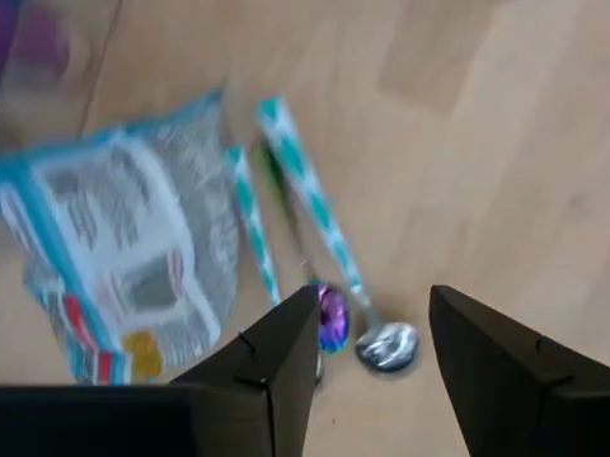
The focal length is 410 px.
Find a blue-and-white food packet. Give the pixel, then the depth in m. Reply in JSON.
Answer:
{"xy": [127, 274], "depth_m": 0.182}

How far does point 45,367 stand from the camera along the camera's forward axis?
27.5cm

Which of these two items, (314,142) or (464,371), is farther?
(314,142)

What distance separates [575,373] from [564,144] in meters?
0.228

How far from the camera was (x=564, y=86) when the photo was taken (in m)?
0.230

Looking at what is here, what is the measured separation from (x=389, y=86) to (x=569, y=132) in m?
0.115

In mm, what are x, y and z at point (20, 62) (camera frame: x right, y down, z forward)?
(-115, -67, 174)

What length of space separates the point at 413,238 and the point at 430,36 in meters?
0.117

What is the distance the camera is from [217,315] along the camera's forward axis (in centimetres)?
22.2

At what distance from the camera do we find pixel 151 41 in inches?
8.82

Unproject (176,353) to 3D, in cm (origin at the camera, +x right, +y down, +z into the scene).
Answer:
(-6.4, 6.2, 20.9)

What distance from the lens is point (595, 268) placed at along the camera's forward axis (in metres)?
0.260

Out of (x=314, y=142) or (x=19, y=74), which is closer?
(x=19, y=74)

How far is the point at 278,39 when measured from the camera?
0.735 ft

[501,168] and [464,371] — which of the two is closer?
[464,371]

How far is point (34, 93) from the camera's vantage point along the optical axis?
8.76 inches

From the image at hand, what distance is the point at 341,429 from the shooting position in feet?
0.955

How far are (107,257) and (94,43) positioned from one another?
12.5 centimetres
